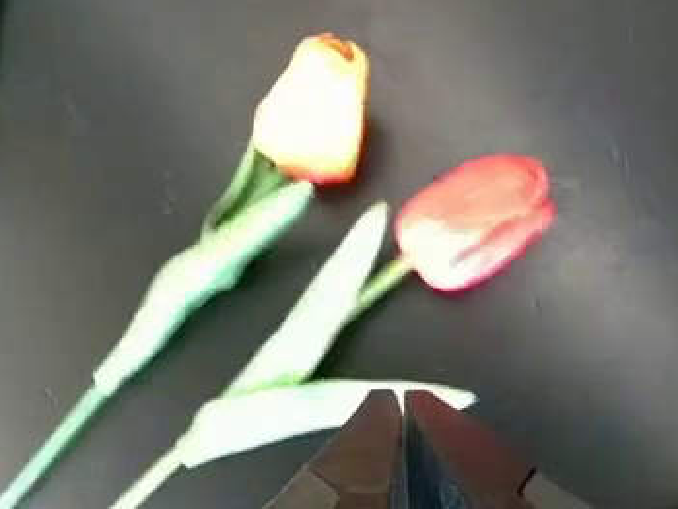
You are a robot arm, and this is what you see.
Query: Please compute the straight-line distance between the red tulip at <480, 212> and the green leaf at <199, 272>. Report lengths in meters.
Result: 0.091
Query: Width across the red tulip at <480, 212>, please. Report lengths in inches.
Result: 1.2
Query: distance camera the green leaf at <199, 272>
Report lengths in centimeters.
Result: 20.4
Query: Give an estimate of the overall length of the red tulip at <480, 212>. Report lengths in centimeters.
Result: 4.6
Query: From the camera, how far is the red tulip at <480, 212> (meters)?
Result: 0.177
